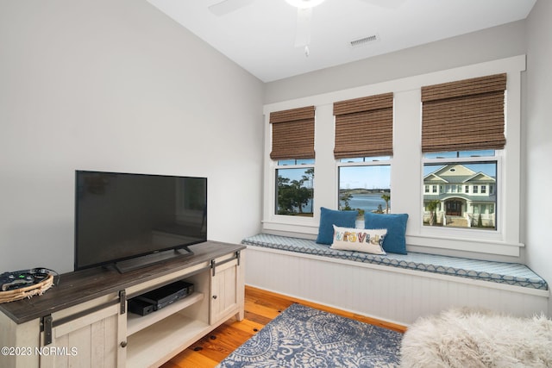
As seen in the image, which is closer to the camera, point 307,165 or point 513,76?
point 513,76

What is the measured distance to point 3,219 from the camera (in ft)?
4.75

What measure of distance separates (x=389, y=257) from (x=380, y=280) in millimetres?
237

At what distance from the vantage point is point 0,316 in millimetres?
1156

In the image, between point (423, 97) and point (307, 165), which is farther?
point (307, 165)

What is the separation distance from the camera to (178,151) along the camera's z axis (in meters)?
2.48

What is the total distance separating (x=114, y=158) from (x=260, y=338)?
71.8 inches

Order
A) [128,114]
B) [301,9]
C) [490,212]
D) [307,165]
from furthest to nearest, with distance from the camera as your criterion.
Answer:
1. [307,165]
2. [490,212]
3. [128,114]
4. [301,9]

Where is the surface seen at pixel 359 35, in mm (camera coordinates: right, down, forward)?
(833, -1485, 2613)

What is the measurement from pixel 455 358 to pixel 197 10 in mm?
3097

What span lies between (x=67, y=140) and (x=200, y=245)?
4.22ft

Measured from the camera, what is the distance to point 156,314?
5.62 feet

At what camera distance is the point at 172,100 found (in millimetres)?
2414

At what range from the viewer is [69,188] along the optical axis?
1.73 m

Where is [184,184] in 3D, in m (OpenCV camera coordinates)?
(-0.74, 0.01, 2.10)

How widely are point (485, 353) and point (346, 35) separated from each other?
2.72m

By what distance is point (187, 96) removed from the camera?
2574 mm

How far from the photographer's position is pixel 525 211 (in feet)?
7.61

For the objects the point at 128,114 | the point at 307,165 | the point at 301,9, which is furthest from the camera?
the point at 307,165

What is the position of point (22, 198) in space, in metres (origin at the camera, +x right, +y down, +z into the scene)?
(-1.48, 0.09, 1.52)

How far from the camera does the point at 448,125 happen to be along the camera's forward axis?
262 centimetres

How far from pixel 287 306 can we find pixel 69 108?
254 centimetres
